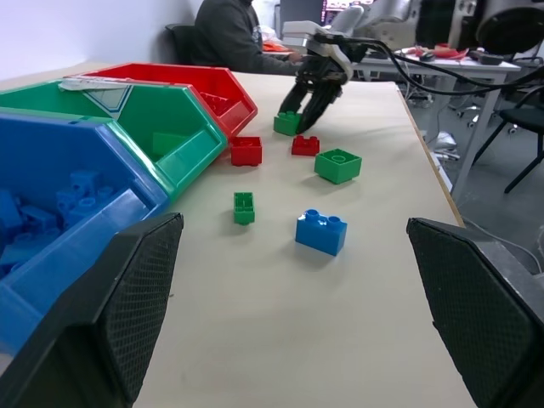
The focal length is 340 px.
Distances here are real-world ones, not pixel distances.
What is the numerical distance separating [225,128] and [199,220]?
123 millimetres

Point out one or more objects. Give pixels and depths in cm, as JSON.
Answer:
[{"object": "person", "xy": [235, 33], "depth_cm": 118.8}, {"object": "blue bin", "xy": [59, 212], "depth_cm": 23.6}]

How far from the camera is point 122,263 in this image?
0.215ft

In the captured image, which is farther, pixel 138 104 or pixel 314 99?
pixel 314 99

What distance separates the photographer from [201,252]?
0.756 feet

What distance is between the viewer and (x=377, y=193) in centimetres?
31.7

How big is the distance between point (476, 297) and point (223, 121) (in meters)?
0.324

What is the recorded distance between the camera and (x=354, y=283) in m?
0.209

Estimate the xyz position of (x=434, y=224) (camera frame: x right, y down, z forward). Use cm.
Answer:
(4.4, 0.5, 8.9)

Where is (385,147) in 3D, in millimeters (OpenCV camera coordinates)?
(142, -72, 414)

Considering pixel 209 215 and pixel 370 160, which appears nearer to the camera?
pixel 209 215

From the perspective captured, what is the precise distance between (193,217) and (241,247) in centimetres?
5.5

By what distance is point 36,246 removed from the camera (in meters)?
0.205

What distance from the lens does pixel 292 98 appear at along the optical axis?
459mm

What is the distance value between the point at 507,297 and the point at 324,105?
40.1 centimetres

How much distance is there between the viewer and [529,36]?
315 millimetres

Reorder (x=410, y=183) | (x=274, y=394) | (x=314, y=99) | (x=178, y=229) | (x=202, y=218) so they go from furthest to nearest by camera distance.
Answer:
(x=314, y=99), (x=410, y=183), (x=202, y=218), (x=274, y=394), (x=178, y=229)

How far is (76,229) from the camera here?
0.539 feet
